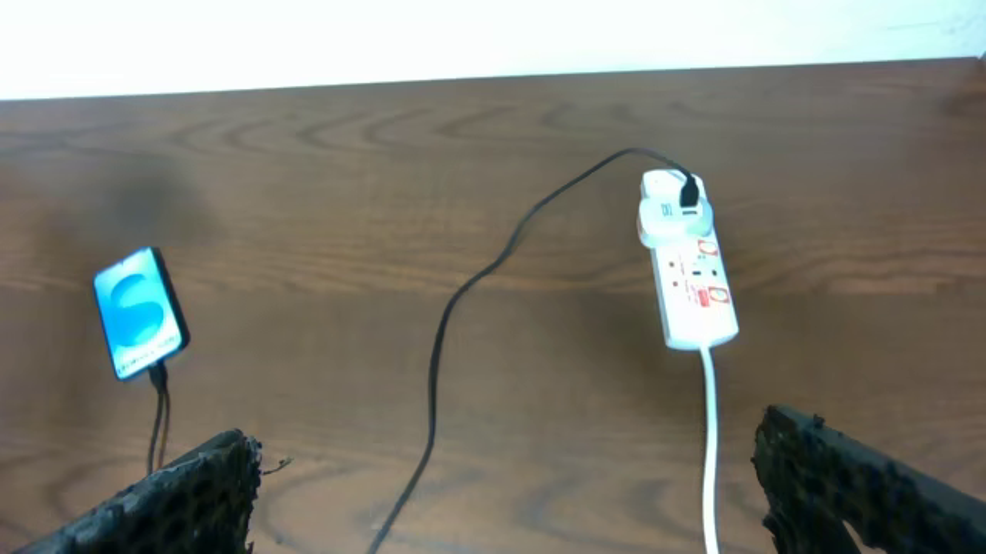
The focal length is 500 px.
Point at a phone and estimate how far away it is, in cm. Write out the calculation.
Location: (145, 330)
Edge pixels: (102, 324), (176, 299)
Apparent span = sqrt((176 - 102)^2 + (324 - 299)^2) = 78 px
Physical span ≈ 8.4 cm
Depth = focal length * physical span / apparent span = 500 * 8.4 / 78 = 53.8 cm
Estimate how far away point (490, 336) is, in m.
0.502
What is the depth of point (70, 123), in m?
0.753
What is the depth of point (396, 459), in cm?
44.9
